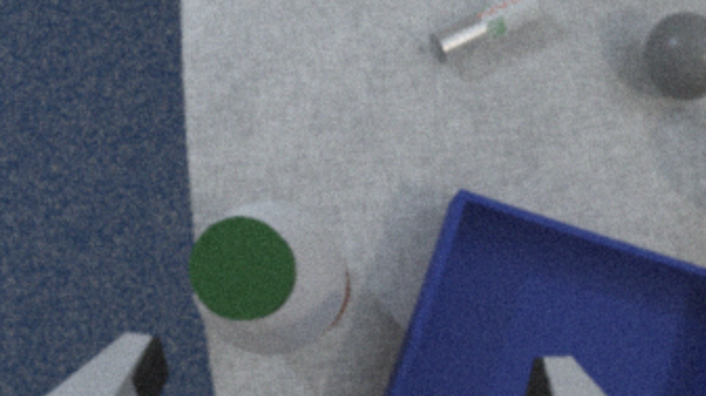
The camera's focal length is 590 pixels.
Looking at this frame, how far are the fingertips from the battery at <484, 26>? Round it. Spell it out.
Answer:
twenty-five centimetres
left/right distance from the fingertips to the tray at <547, 309>
Round it. Spell it out.
Answer:
right ten centimetres
By how much should the gripper move forward to bring its tips level with the tray at <547, 309>? Round it. Spell it out.
Answer:
fifteen centimetres
What is the distance between the camera and the ball at <686, 55>? Round it. Spell it out.
Answer:
thirty-one centimetres
Along the approach direction, how far is pixel <539, 256> past the fingertips? Round it. Spell it out.
Answer:
seventeen centimetres
Please say distance from gripper finger tip until the bottle at <262, 275>. Round it. Spell it out.
Answer:
four centimetres
